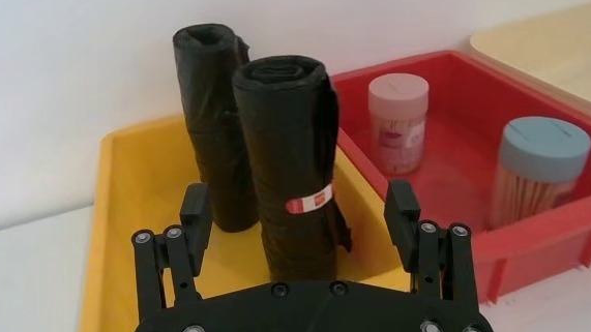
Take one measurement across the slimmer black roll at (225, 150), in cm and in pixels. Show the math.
Actual size ~ 16.5 cm
Endpoints: (207, 24), (237, 231)
Apparent size = sqrt((237 - 207)**2 + (231 - 24)**2) = 209 px
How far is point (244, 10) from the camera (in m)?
0.351
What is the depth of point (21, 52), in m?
0.299
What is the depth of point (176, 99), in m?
0.364
